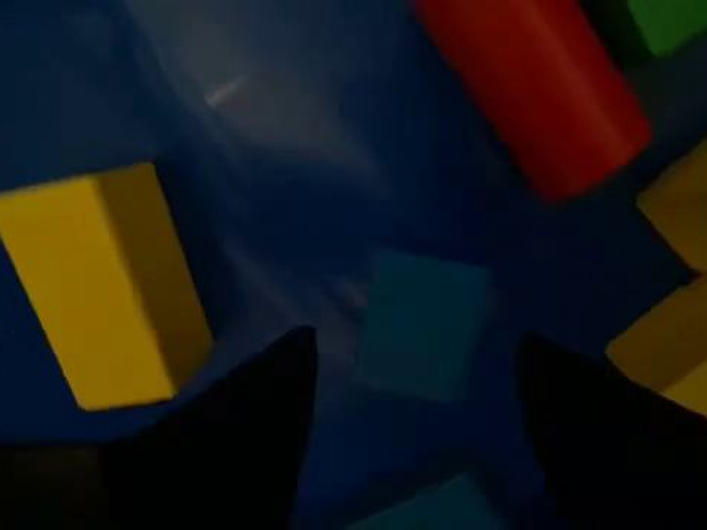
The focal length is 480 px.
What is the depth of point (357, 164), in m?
0.14
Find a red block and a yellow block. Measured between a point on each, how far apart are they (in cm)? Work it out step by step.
Red block: at (538, 89), depth ~ 10.9 cm
Yellow block: at (103, 280), depth ~ 12.1 cm
Offset in the image plane ~ 11.5 cm
Depth offset = 12.1 - 10.9 = 1.2 cm
Distance = sqrt(offset in the image plane**2 + depth offset**2) = sqrt(11.5**2 + 1.2**2) = 11.6 cm
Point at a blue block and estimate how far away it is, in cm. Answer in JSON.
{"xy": [420, 323], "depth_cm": 13.9}
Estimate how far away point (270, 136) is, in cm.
13.3
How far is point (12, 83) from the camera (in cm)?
13.3
